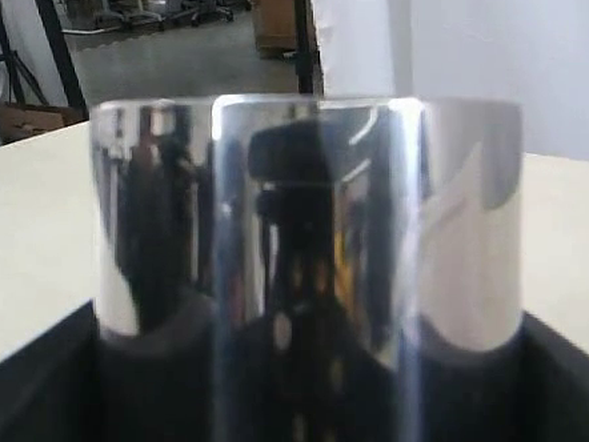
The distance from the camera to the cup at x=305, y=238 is 8.5 cm.
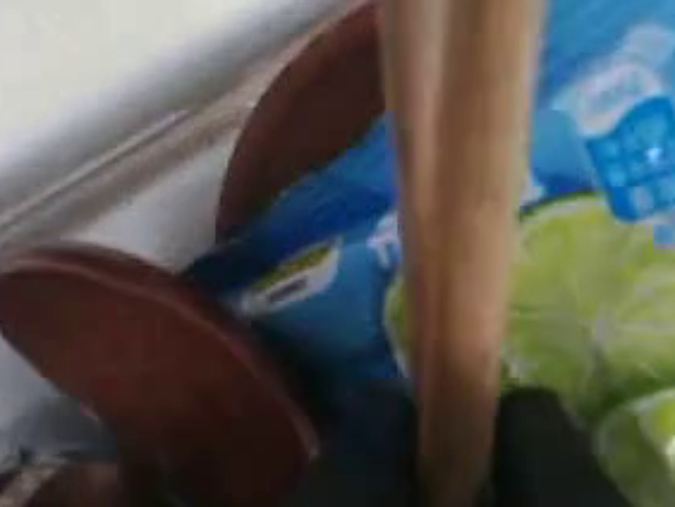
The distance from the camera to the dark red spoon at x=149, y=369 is 15.2 cm.
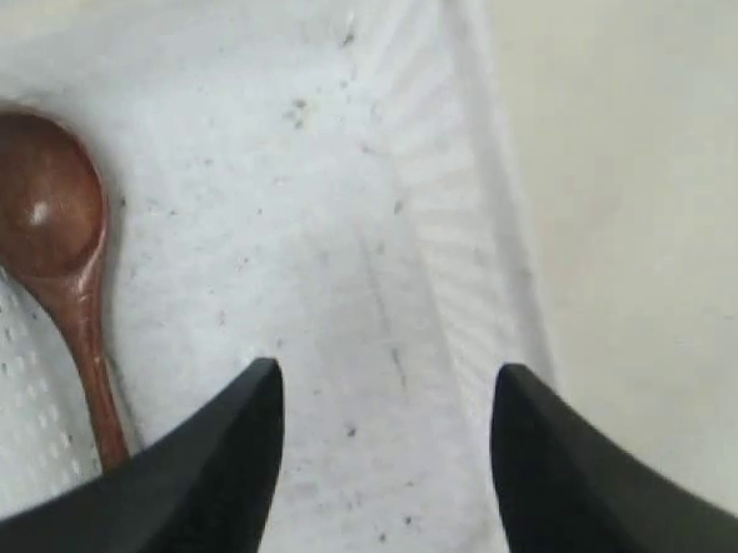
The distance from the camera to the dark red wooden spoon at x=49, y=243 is 18.0 cm.
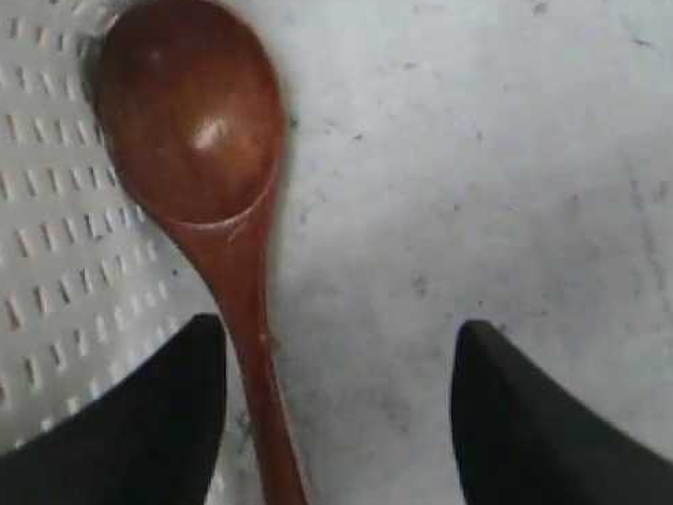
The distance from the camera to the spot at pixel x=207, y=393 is 10.6 cm.
